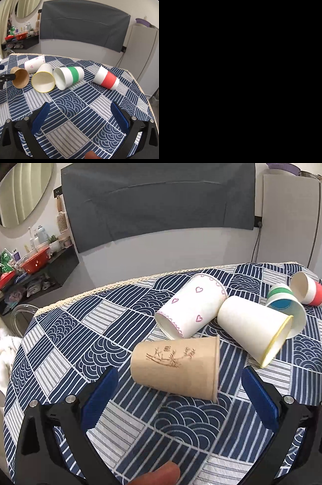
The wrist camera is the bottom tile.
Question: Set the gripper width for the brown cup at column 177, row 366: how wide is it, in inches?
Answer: The brown cup at column 177, row 366: about 2.1 inches.

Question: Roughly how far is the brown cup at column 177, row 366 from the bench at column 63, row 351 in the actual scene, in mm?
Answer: My estimate is 220 millimetres.

